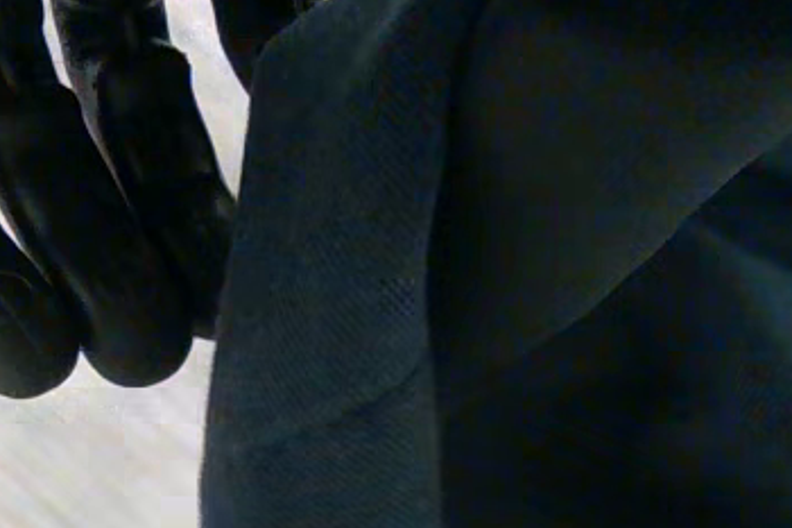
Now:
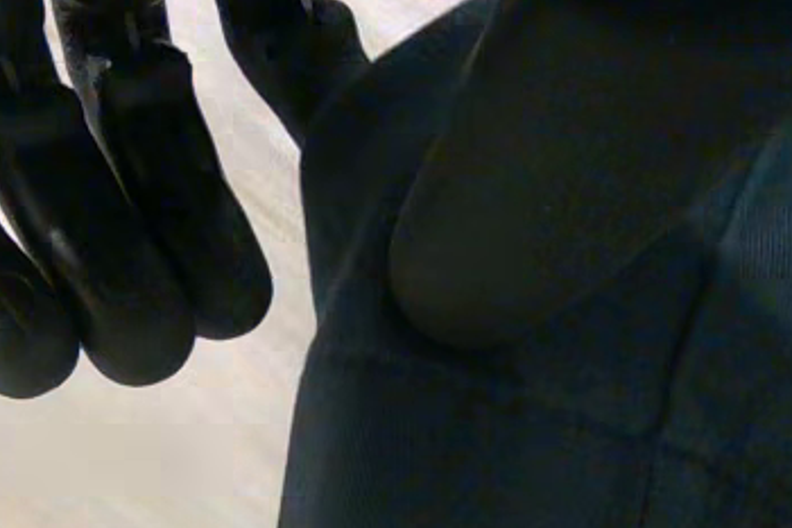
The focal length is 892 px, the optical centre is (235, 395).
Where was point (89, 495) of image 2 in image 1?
out of view
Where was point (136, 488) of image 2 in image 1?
out of view
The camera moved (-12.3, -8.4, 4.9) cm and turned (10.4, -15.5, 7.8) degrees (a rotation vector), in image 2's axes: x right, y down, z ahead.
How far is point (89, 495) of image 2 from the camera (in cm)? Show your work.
Match in image 1: out of view, so can't triangulate
Estimated depth ≈ 60.6 cm
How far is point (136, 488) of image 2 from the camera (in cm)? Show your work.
Match in image 1: out of view, so can't triangulate
Estimated depth ≈ 60.4 cm
